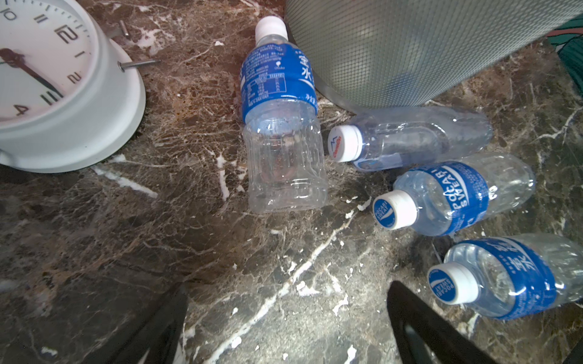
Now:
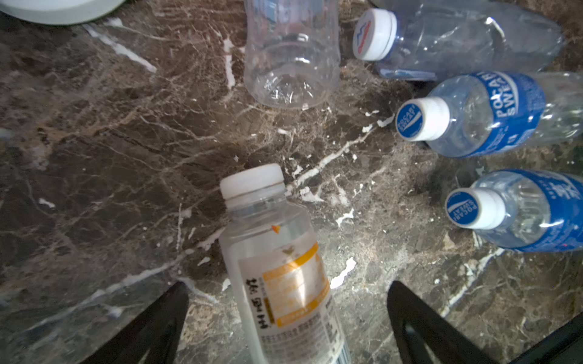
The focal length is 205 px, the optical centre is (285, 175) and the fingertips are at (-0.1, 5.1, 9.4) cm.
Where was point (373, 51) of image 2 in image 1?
[346, 156]
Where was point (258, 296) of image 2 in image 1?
out of view
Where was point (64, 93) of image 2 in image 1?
[71, 233]
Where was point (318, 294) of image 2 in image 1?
out of view
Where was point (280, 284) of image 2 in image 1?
out of view
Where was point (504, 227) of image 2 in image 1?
[480, 298]
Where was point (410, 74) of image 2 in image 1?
[380, 163]
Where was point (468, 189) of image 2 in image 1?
[443, 265]
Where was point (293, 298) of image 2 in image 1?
out of view
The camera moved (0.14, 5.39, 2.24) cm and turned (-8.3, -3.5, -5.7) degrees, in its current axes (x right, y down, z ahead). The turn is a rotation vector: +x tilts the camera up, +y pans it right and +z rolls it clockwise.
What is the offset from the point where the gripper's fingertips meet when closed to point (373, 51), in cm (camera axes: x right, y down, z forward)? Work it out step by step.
Same point in image 1: (346, 156)
Lens distortion: small, but non-square pixels can throw off triangulation
Depth ≈ 15.5 cm
Right of the camera ≈ 6.6 cm
Down from the camera ≈ -8.8 cm
Offset = (right, down, depth) − fingertips = (6.6, -8.8, 15.5) − (-0.1, 5.1, 9.4) = (6.7, -13.9, 6.1) cm
Is that point where the fingertips would close? no
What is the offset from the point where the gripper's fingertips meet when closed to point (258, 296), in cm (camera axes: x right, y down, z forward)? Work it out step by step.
Same point in image 1: out of view, so can't triangulate
Depth ≈ 9.9 cm
Right of the camera ≈ -1.3 cm
Down from the camera ≈ 5.5 cm
Offset = (right, down, depth) − fingertips = (-1.3, 5.5, 9.9) − (-0.1, 5.1, 9.4) = (-1.2, 0.4, 0.5) cm
Is that point where the fingertips would close? yes
